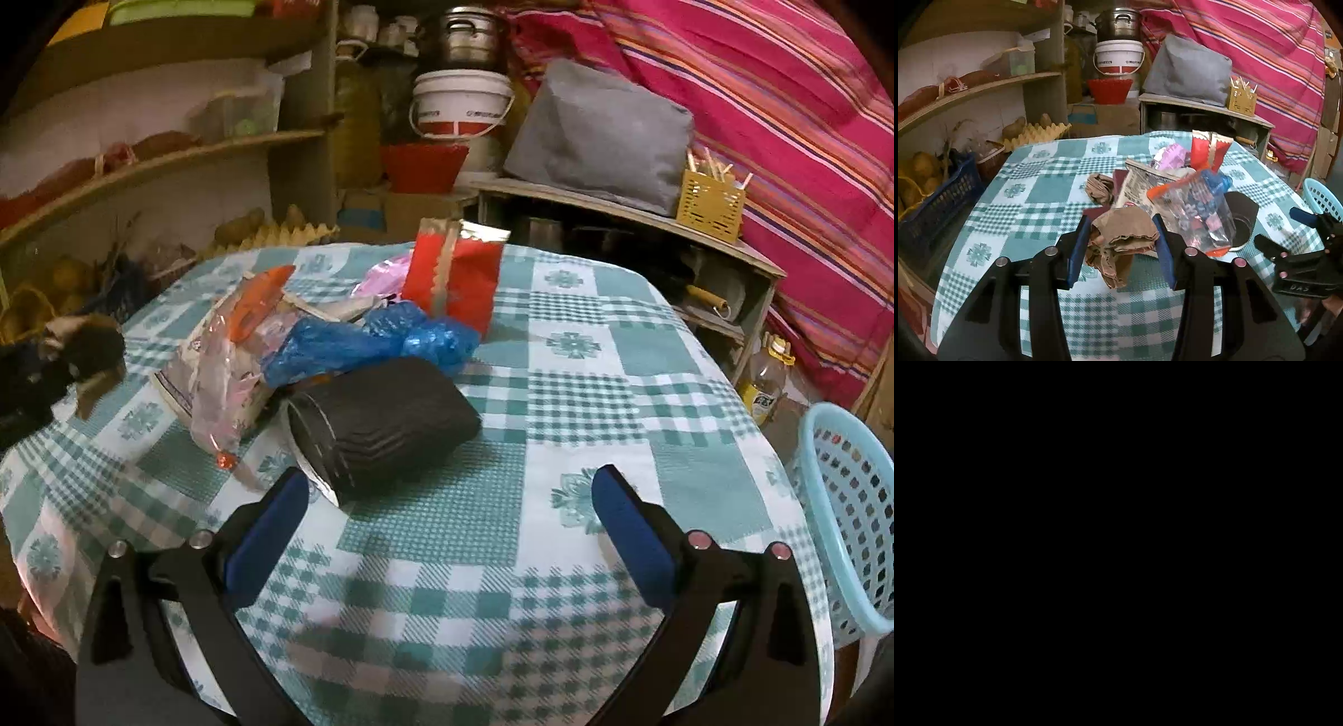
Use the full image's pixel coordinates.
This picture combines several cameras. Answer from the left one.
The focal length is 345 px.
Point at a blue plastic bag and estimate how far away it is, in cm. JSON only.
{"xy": [368, 340], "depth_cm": 19.4}
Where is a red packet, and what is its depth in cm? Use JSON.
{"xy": [454, 280], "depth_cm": 24.1}
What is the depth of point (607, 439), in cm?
19.2
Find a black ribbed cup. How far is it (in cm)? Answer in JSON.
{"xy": [385, 430], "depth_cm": 13.9}
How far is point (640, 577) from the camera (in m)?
0.068
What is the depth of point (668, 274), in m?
0.672
